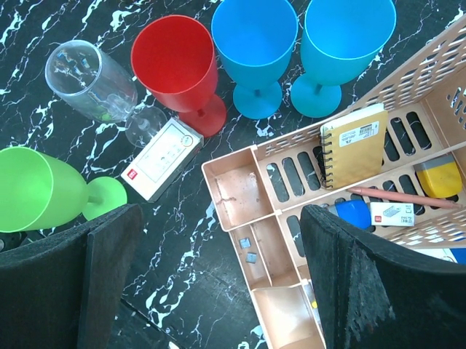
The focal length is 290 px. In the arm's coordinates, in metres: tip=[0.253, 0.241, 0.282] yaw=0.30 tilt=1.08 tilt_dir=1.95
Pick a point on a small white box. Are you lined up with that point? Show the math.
Small white box: at (164, 158)
Where the gripper would land if lowered straight down: (243, 221)
Offset right in the image ≈ -0.114 m
Offset up in the image ≈ 0.090 m
Image right, in the arm's axes = (cos(yaw), sin(yaw)) = (cos(0.30), sin(0.30)) = (0.955, 0.296)
Image up, in the arm's axes = (-sin(yaw), cos(yaw)) = (-0.296, 0.955)
Move = offset right * image right + offset up * image up = -0.114 * (0.955, 0.296) + 0.090 * (-0.296, 0.955) = (-0.136, 0.052) m
Target = tip + move = (0.253, 0.241) + (-0.136, 0.052) = (0.117, 0.293) m
Distance to move = sqrt((-0.136)^2 + 0.052^2) = 0.146 m
Lined up (within 0.02 m)? 0.146 >= 0.02, so no
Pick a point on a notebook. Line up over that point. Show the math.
Notebook: at (353, 137)
Where the gripper would land if lowered straight down: (243, 221)
Offset right in the image ≈ 0.132 m
Offset up in the image ≈ 0.098 m
Image right, in the arm's axes = (cos(yaw), sin(yaw)) = (cos(0.30), sin(0.30)) = (0.955, 0.296)
Image up, in the arm's axes = (-sin(yaw), cos(yaw)) = (-0.296, 0.955)
Move = offset right * image right + offset up * image up = 0.132 * (0.955, 0.296) + 0.098 * (-0.296, 0.955) = (0.097, 0.133) m
Target = tip + move = (0.253, 0.241) + (0.097, 0.133) = (0.350, 0.374) m
Distance to move = sqrt(0.097^2 + 0.133^2) = 0.165 m
Lined up already (within 0.02 m)? 0.165 >= 0.02, so no
